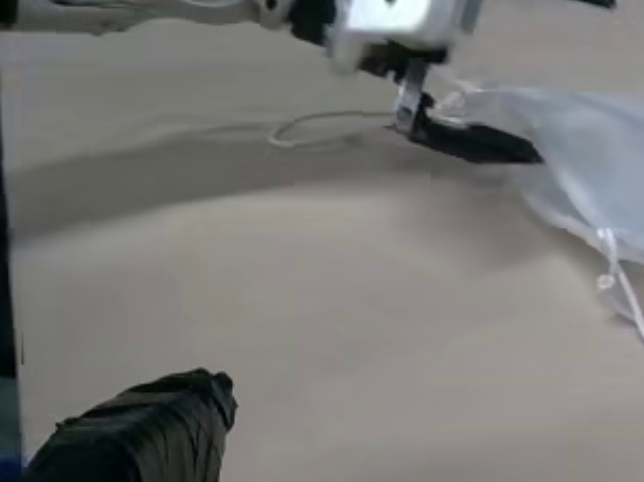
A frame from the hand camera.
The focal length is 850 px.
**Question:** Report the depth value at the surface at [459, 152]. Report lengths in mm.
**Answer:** Estimated at 388 millimeters.

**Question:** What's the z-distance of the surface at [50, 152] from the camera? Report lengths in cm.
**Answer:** 42.3 centimeters or so.

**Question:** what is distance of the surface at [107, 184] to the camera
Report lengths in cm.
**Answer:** Approximately 39.9 centimeters.

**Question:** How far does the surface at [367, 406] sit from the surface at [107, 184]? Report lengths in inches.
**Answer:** 7.4 inches or so.

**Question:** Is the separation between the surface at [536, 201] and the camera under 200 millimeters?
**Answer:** no

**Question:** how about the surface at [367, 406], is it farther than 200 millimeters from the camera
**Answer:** yes

